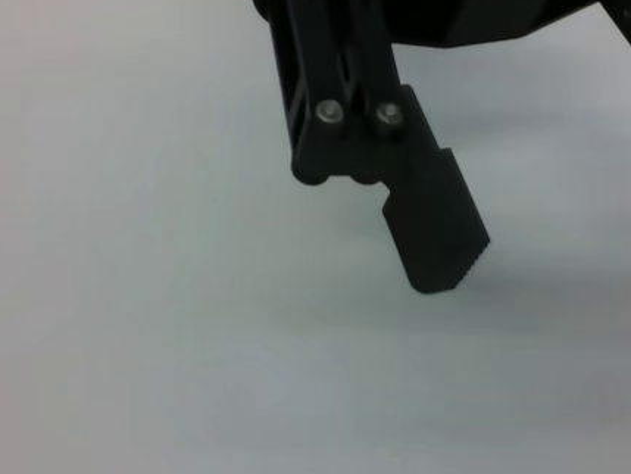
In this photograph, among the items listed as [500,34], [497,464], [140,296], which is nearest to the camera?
[500,34]

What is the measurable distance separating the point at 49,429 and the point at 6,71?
162 millimetres

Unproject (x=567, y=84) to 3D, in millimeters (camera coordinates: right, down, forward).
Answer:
(93, -56, 327)

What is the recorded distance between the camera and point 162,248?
280 mm

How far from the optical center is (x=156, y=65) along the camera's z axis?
1.130 ft

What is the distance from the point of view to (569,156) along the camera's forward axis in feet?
0.99

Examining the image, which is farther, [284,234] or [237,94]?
[237,94]

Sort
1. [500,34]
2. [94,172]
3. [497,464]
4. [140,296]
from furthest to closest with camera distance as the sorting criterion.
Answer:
[94,172] > [140,296] > [497,464] > [500,34]

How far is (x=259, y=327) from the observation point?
25.7 centimetres

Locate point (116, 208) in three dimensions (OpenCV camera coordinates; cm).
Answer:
(-6.4, -0.9, 29.3)

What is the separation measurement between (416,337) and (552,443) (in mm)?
48

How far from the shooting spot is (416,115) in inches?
6.08

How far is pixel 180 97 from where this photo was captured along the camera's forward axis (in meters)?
0.33

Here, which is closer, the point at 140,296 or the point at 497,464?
the point at 497,464

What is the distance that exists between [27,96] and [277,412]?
0.546ft

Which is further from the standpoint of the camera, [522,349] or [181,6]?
[181,6]

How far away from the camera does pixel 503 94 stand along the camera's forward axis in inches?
12.78

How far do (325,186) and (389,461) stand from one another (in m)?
0.10

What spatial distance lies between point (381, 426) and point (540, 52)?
17.6cm

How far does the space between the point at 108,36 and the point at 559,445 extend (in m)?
0.24

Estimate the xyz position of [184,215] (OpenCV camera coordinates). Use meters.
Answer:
(-0.042, -0.007, 0.290)

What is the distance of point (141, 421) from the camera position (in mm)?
238

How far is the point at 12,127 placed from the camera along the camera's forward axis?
32.2 centimetres
